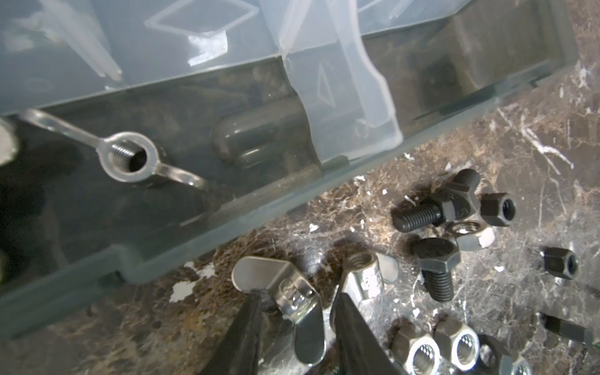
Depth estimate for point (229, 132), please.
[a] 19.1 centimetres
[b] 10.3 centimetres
[b]
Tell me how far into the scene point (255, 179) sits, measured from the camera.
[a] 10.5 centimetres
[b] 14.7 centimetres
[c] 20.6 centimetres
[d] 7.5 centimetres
[a]
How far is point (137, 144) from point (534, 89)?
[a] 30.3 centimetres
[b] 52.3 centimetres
[a]
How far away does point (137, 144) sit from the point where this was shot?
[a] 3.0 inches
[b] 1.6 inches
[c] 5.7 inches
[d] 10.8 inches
[a]
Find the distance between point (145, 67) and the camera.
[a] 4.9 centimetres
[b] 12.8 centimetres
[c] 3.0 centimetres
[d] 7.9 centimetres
[d]
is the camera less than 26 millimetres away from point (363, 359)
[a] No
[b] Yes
[a]
